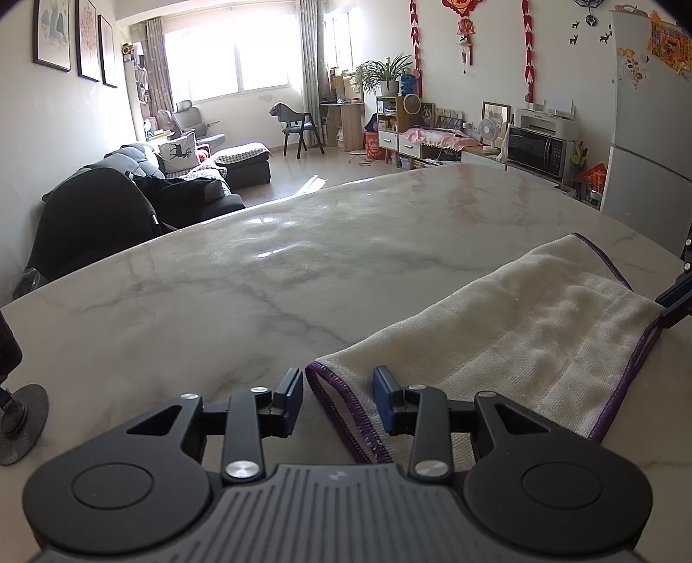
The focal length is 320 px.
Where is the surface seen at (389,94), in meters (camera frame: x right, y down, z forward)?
(0.551, -2.182, 2.898)

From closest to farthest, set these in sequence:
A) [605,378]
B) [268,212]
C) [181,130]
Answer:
1. [605,378]
2. [268,212]
3. [181,130]

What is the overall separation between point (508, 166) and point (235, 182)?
8.222ft

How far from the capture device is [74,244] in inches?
28.91

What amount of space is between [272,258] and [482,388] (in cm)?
21.7

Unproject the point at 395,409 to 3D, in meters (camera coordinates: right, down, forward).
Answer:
(0.019, 0.037, 0.102)

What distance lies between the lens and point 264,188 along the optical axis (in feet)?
9.87

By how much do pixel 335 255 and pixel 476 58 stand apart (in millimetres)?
2884

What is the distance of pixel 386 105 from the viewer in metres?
2.98

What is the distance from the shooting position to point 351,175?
312.9 centimetres

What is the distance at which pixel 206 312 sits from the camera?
0.24m

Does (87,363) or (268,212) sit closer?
(87,363)

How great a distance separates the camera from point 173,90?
3396 mm

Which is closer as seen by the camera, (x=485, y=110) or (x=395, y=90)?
(x=485, y=110)

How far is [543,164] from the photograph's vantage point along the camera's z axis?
1641mm

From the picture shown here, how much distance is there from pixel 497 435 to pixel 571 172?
2257mm

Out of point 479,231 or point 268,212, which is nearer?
point 479,231

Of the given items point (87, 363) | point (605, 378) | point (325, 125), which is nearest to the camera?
point (605, 378)

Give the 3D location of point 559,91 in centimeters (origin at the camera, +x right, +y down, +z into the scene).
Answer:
(154.6, -144.9, 147.3)

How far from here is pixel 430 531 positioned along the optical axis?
0.04 meters

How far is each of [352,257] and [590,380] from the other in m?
0.22

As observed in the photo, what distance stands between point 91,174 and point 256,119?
13.461ft

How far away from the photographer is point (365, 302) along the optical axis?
0.772 ft
